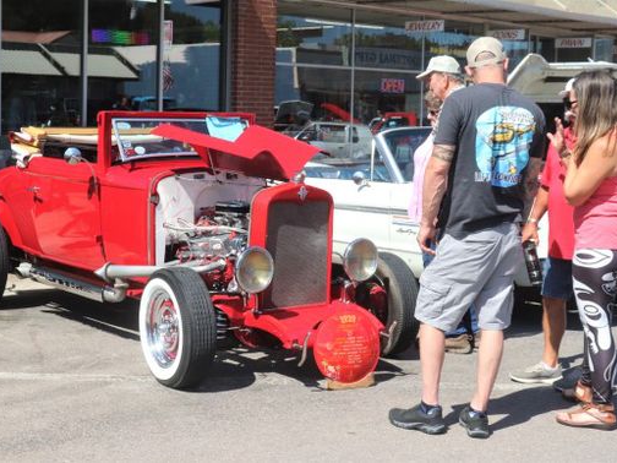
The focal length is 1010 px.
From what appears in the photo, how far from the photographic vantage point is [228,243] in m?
6.37

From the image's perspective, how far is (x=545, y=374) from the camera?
20.2 ft

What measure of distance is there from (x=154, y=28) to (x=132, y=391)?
904cm

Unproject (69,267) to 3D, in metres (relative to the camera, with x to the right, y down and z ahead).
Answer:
(-1.82, 0.27, 7.67)

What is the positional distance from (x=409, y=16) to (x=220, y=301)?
12.5 m

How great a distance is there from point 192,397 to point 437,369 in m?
1.49

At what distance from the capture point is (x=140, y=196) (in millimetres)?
6684

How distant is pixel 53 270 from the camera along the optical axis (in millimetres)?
7703

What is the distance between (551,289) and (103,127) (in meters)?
3.27

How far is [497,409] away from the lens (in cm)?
564

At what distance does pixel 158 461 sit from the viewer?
4638 millimetres

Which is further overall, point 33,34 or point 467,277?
point 33,34

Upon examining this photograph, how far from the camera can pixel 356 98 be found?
56.7 ft

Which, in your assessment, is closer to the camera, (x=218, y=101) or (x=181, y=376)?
(x=181, y=376)

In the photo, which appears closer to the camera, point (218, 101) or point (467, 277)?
point (467, 277)

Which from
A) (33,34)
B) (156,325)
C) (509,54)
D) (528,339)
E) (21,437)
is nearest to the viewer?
(21,437)

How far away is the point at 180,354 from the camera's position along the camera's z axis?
5731 millimetres

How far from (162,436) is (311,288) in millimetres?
1669

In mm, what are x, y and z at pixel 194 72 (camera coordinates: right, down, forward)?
(-1615, -2237, 14273)

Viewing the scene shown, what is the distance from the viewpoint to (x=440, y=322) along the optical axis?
4983 millimetres

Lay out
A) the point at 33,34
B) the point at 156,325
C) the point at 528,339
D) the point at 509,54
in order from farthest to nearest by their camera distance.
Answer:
the point at 509,54 → the point at 33,34 → the point at 528,339 → the point at 156,325

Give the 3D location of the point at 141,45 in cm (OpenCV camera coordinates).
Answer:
(-230, -256, 1394)

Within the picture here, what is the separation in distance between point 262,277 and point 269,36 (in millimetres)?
8906
